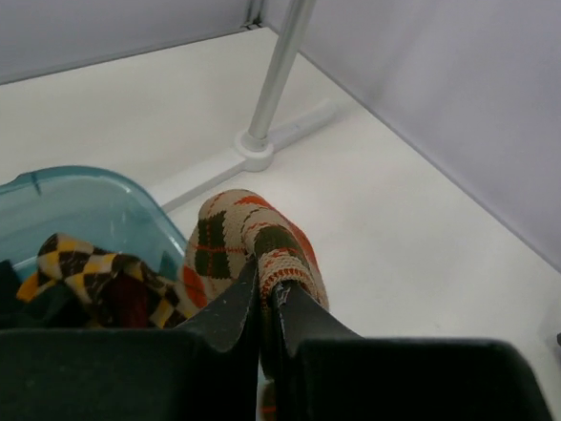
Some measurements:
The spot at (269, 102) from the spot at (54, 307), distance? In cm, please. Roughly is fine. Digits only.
30
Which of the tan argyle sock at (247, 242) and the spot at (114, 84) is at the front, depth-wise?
tan argyle sock at (247, 242)
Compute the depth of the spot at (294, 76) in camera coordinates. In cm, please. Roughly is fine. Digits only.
68
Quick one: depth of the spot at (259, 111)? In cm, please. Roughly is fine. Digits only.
46
